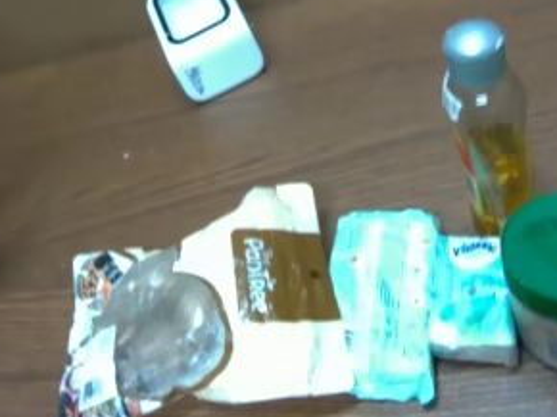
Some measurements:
Prompt: Trimming the image upward from its lower edge, which of the teal packet located at (385, 246) or the yellow bottle located at (483, 89) is the first to be trimmed off? Format: JSON
Response: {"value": "the teal packet"}

Prompt: If this photo were flipped upside down, would the yellow bottle located at (483, 89) appear below the teal packet located at (385, 246)? Format: JSON
Response: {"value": "yes"}

Prompt: Were this image turned on its side counterclockwise, would the teal packet located at (385, 246) be shown above or below the yellow bottle located at (483, 89)? Format: JSON
Response: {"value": "below"}

Prompt: If you stood in front of the camera looking at it, would the teal packet located at (385, 246) be on your left? Format: JSON
Response: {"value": "yes"}

